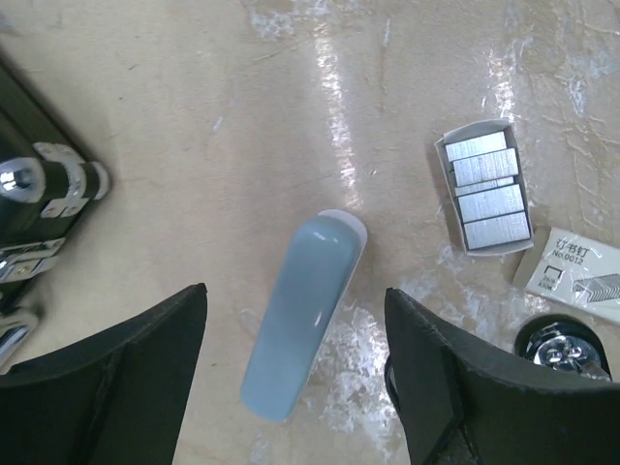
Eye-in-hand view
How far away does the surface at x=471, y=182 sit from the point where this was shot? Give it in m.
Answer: 0.171 metres
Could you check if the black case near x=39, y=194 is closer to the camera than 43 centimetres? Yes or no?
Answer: Yes
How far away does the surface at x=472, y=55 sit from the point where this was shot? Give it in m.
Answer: 0.176 metres
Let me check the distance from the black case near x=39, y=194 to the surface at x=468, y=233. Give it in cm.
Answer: 20.3 centimetres
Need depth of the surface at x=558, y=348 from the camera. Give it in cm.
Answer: 17.4 centimetres
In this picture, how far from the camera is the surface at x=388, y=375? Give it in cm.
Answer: 19.8 centimetres
